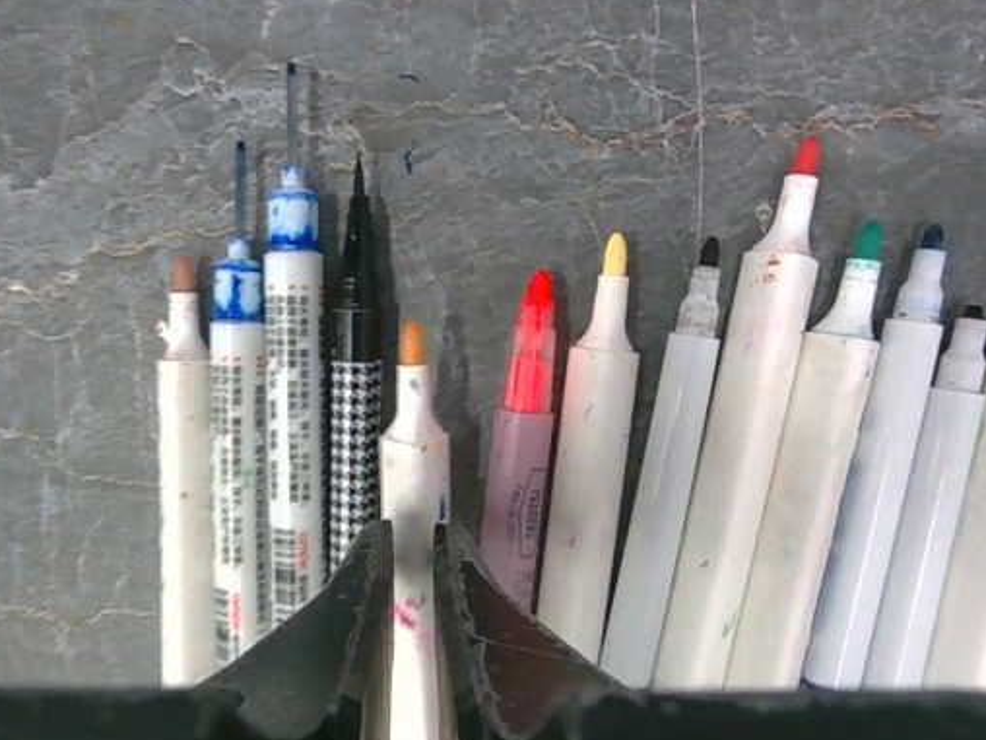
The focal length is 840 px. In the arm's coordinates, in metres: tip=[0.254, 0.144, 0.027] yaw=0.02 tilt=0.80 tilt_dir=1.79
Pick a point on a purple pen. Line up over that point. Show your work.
Purple pen: pixel (521, 432)
Spot straight below the gripper: (413, 539)
Gap right in the image ≈ 0.018 m
Gap up in the image ≈ 0.019 m
Image right, in the arm's axes = (cos(yaw), sin(yaw)) = (cos(0.02), sin(0.02)) = (1.000, 0.020)
Image up, in the arm's axes = (-sin(yaw), cos(yaw)) = (-0.020, 1.000)
Move = gap right × image right + gap up × image up = 0.018 × (1.000, 0.020) + 0.019 × (-0.020, 1.000) = (0.018, 0.019) m
Goal = tip + move = (0.254, 0.144) + (0.018, 0.019) = (0.272, 0.163) m
Distance to move = √(0.018² + 0.019²) = 0.026 m
Lined up before the move (within 0.02 m)? 0.026 ≥ 0.02, so no
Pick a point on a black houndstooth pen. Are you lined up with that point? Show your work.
Black houndstooth pen: pixel (356, 311)
Spot straight below the gripper: (413, 539)
Gap right in the image ≈ -0.013 m
Gap up in the image ≈ 0.041 m
Image right, in the arm's axes = (cos(yaw), sin(yaw)) = (cos(0.02), sin(0.02)) = (1.000, 0.020)
Image up, in the arm's axes = (-sin(yaw), cos(yaw)) = (-0.020, 1.000)
Move = gap right × image right + gap up × image up = -0.013 × (1.000, 0.020) + 0.041 × (-0.020, 1.000) = (-0.014, 0.041) m
Goal = tip + move = (0.254, 0.144) + (-0.014, 0.041) = (0.240, 0.185) m
Distance to move = √((-0.014)² + 0.041²) = 0.043 m
Lined up (within 0.02 m)? 0.043 ≥ 0.02, so no
